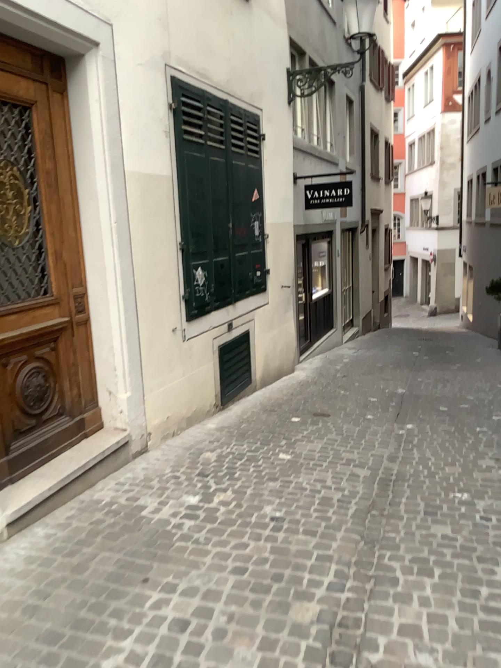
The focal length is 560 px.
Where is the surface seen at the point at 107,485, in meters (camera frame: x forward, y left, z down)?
(3.61, 0.94, 0.99)

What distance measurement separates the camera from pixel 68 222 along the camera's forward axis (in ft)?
12.1

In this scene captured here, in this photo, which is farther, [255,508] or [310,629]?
[255,508]

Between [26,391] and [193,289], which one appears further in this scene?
[193,289]

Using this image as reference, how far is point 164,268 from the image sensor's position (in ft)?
14.5

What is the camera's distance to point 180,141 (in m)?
4.60

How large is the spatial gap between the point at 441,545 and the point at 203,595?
1.25 m

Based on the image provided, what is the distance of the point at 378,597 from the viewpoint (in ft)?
7.94

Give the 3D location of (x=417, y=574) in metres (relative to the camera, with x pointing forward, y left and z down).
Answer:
(2.59, -0.77, 1.13)

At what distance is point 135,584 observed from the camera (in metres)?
2.54

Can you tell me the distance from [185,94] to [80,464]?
308 centimetres

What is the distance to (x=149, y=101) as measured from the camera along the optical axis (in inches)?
162

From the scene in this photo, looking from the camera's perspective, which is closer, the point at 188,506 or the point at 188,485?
the point at 188,506

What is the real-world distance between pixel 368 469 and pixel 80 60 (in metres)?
3.35

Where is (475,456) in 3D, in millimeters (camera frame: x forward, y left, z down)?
(4184, -1679, 937)

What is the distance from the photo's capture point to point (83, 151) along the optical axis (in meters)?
3.65

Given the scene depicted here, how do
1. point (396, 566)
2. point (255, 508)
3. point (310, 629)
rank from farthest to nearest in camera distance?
point (255, 508) > point (396, 566) > point (310, 629)

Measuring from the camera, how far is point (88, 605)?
2.39m

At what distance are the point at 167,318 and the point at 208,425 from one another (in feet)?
3.54

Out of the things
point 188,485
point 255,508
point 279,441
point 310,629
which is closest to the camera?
point 310,629

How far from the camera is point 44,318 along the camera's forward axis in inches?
138

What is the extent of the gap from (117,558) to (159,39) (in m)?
3.66

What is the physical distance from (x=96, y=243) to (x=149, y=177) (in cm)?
72
